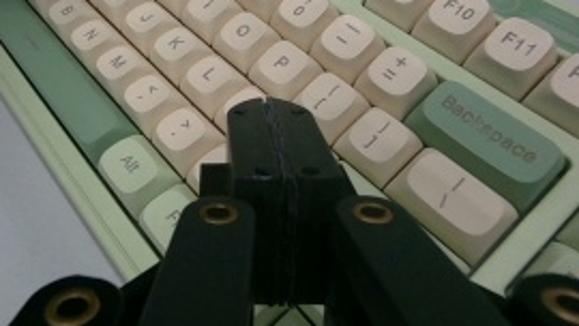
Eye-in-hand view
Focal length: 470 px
The estimated width of the green Backspace key is 1.8 cm.
The green Backspace key has a depth from the camera of 11.8 cm.
